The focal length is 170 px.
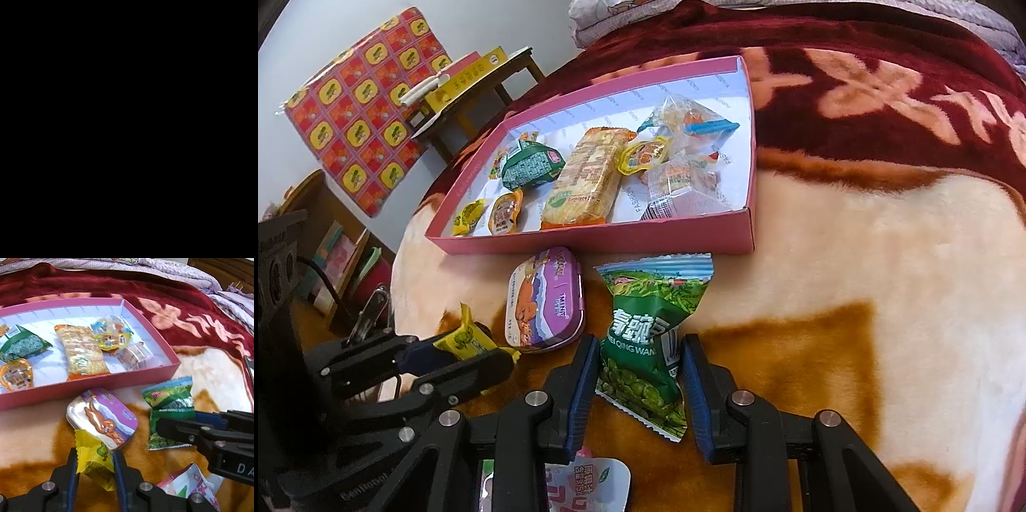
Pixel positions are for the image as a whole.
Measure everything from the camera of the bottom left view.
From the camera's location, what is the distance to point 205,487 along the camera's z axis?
109mm

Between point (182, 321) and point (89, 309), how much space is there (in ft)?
0.766

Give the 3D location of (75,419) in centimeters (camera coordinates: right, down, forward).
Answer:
(-4.2, 2.9, 13.3)

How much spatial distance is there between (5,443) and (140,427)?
12.8 centimetres

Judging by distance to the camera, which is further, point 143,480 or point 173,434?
point 173,434

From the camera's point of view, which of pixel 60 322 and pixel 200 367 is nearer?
pixel 60 322

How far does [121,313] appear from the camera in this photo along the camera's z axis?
301 mm

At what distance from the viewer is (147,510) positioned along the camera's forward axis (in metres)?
0.061

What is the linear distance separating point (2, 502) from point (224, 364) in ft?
1.205

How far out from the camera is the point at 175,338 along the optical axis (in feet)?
0.984

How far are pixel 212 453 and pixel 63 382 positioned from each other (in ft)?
0.398

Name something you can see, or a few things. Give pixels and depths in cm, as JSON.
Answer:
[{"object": "yellow candy packet", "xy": [93, 458], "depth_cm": 9.1}, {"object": "purple tin", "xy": [101, 416], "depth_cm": 14.1}, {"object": "pink tray", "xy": [53, 389], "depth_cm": 13.6}]

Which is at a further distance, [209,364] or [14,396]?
[209,364]

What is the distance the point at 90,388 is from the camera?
0.521 ft

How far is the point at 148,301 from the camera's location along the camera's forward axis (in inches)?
14.27

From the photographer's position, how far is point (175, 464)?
0.148m

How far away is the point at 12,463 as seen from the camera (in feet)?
0.345

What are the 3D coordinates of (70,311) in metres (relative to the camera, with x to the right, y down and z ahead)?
(-0.088, -0.126, 0.256)
